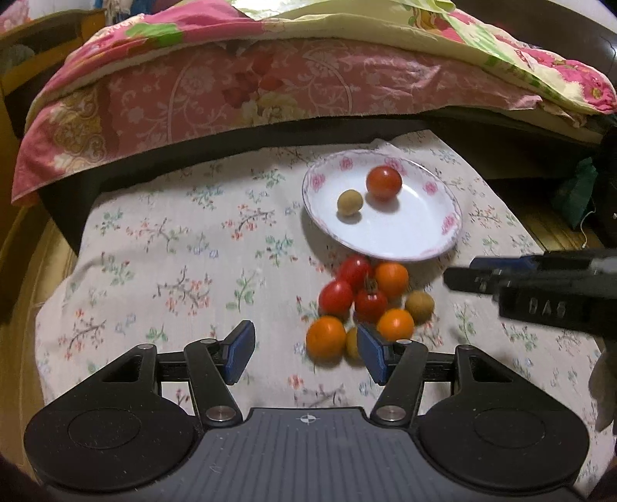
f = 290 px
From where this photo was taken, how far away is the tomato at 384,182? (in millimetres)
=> Approx. 315 millimetres
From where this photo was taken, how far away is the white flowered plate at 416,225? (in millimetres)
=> Approx. 313 millimetres
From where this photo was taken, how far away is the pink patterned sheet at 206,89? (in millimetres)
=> Approx. 293 millimetres
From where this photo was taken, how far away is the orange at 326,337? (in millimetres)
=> Approx. 212 millimetres
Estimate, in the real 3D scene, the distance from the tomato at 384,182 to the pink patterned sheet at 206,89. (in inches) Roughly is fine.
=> Approx. 10 inches
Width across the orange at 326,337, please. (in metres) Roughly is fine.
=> Approx. 0.03 metres
